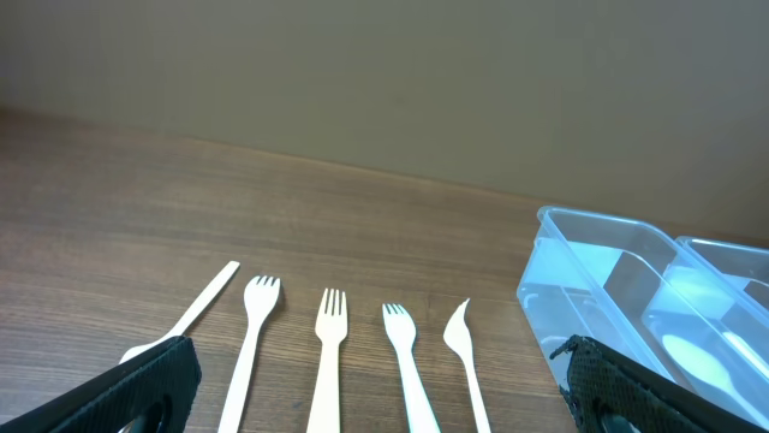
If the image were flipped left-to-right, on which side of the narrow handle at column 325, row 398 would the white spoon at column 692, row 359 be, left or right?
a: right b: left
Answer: b: left
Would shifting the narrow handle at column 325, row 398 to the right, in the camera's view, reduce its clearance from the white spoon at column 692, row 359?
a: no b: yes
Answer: b: yes
